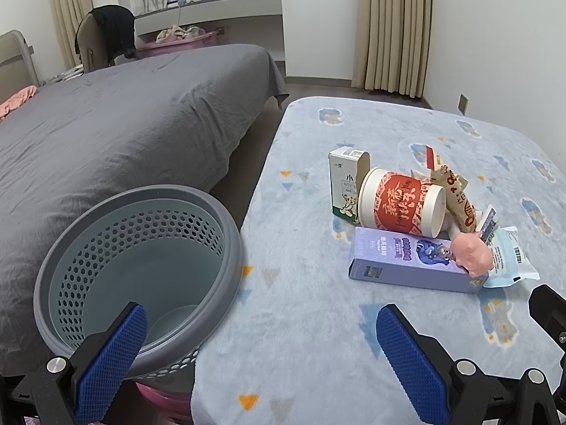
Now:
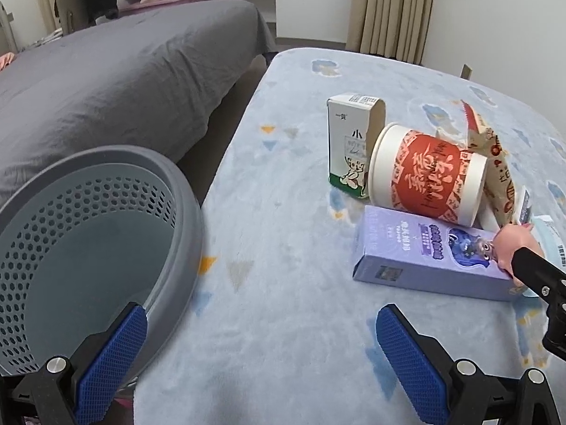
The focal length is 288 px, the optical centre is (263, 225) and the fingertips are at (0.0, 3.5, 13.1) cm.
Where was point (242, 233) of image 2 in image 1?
[270, 250]
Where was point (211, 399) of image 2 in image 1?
[253, 358]
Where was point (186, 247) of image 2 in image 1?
[234, 258]
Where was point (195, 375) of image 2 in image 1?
[242, 343]
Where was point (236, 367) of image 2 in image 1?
[270, 336]
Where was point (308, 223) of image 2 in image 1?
[317, 242]
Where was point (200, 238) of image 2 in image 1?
[242, 253]
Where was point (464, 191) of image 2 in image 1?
[423, 212]
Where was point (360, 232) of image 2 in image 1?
[352, 246]
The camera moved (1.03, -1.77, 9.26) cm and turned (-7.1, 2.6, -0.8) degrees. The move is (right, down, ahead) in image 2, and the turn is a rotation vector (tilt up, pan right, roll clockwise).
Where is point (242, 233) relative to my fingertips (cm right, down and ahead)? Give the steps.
In image 1: (270, 250)
Lens distortion: small
Without the rotation = (270, 250) rotated by (7.1, -2.6, 0.8) degrees = (257, 214)
Parallax in y = 214 − 233 = -19 px
Pixels from centre = 214 − 225 = -11 px
Depth = (focal length × move down − pixels from centre × move ahead) / parallax = (288 × (-1.77) − (-11) × 9.26) / (-19) = (-509.76 − (-101.86)) / (-19) = -407.9 / (-19) = 21.5 cm
Right of the camera = (x − centre x) × depth / focal length = (242 − 263) × 21.5 / 288 = -1.6 cm
Down from the camera = (y − centre y) × depth / focal length = (233 − 225) × 21.5 / 288 = 0.6 cm
Offset = (right, down, depth) − fingertips = (-1.6, 0.6, 21.5) − (0.0, 3.5, 13.1) = (-1.6, -2.9, 8.4) cm
Between the fingers? no
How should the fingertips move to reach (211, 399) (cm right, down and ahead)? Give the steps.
In image 1: (253, 358)
Lens distortion: too large to triangulate
Depth by eye ≈ 14.4 cm
Right of the camera ≈ -3.0 cm
Down from the camera ≈ 10.1 cm
Offset = (right, down, depth) − fingertips = (-3.0, 10.1, 14.4) − (0.0, 3.5, 13.1) = (-3.0, 6.6, 1.3) cm
Between the fingers? no
